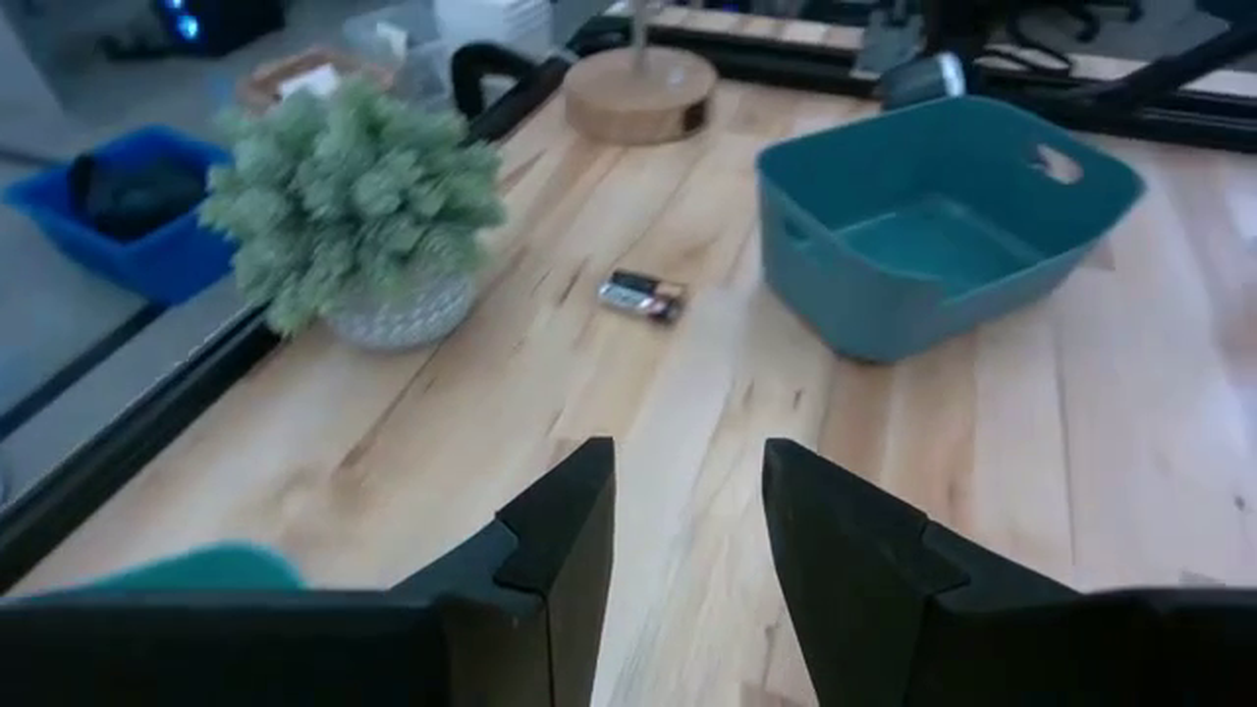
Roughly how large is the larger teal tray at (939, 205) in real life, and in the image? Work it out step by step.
Real size ≈ 21.6 cm
Edges: (767, 271), (1130, 169)
Size in pixels = √((1130 − 767)² + (271 − 169)²) = 377 px
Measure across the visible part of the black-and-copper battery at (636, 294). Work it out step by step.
Real size ≈ 5.3 cm
Edges: (602, 284), (682, 307)
Size in pixels = √((682 − 602)² + (307 − 284)²) = 83 px
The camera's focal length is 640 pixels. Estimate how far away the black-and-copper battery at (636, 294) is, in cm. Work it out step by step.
Depth = focal length × real size / size in pixels = 640 × 5.3 / 83 = 40.9 cm
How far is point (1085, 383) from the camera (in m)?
0.357
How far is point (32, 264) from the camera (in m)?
1.891
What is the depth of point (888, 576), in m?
0.063
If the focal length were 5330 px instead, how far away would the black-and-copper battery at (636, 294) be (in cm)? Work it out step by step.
Depth = focal length × real size / size in pixels = 5330 × 5.3 / 83 = 340.3 cm
